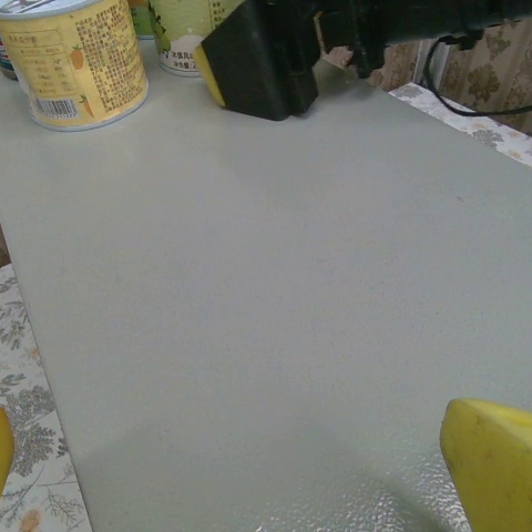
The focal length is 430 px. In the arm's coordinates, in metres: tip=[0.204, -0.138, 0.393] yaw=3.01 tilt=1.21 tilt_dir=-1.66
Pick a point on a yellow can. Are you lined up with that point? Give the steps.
Yellow can: at (72, 49)
Spot straight below the gripper: (237, 472)
Offset right in the image ≈ -0.073 m
Offset up in the image ≈ 0.188 m
Image right, in the arm's axes = (cos(yaw), sin(yaw)) = (cos(3.01), sin(3.01)) = (-0.991, 0.131)
Image up, in the arm's axes = (-sin(yaw), cos(yaw)) = (-0.131, -0.991)
Move = offset right × image right + offset up × image up = -0.073 × (-0.991, 0.131) + 0.188 × (-0.131, -0.991) = (0.048, -0.196) m
New position = tip + move = (0.204, -0.138) + (0.048, -0.196) = (0.252, -0.334) m
Distance to move = √(0.048² + (-0.196)²) = 0.202 m
Lined up (within 0.02 m)? 0.202 ≥ 0.02, so no
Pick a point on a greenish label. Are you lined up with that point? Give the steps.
Greenish label: at (183, 22)
Spot straight below the gripper: (237, 472)
Offset right in the image ≈ -0.021 m
Offset up in the image ≈ 0.234 m
Image right, in the arm's axes = (cos(yaw), sin(yaw)) = (cos(3.01), sin(3.01)) = (-0.991, 0.131)
Image up, in the arm's axes = (-sin(yaw), cos(yaw)) = (-0.131, -0.991)
Move = offset right × image right + offset up × image up = -0.021 × (-0.991, 0.131) + 0.234 × (-0.131, -0.991) = (-0.010, -0.235) m
New position = tip + move = (0.204, -0.138) + (-0.010, -0.235) = (0.194, -0.373) m
Distance to move = √((-0.010)² + (-0.235)²) = 0.235 m
Lined up (within 0.02 m)? 0.235 ≥ 0.02, so no
